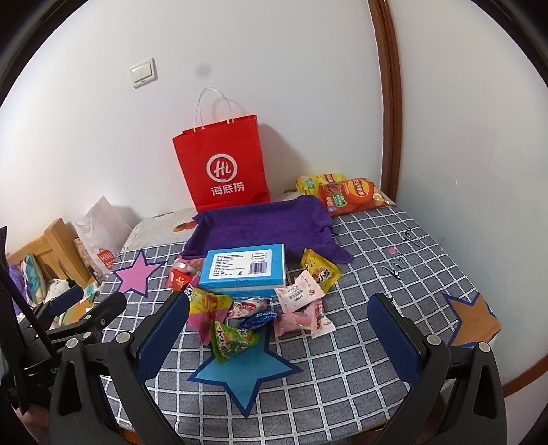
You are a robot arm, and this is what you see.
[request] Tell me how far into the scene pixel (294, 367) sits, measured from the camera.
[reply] Roughly 260 millimeters.
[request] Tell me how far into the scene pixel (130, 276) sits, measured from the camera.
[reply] Roughly 451 millimeters.
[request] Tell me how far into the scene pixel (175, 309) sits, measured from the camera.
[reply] Roughly 90 millimeters.
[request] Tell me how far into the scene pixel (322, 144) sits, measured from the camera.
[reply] Roughly 663 millimeters.
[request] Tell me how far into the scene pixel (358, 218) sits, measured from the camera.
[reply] Roughly 539 millimeters.
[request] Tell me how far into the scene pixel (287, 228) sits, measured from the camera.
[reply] Roughly 543 millimeters.
